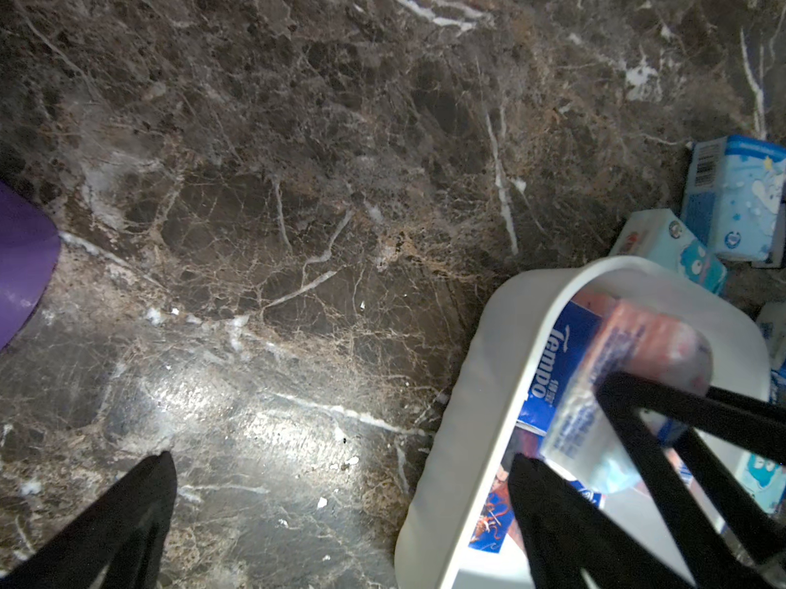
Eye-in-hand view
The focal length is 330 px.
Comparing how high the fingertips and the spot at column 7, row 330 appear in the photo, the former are lower.
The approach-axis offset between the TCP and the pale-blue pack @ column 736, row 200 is 15.2 cm.
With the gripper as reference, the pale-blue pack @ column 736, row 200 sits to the right.
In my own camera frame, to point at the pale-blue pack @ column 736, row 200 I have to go up.
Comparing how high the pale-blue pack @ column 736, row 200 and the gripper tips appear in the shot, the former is higher.
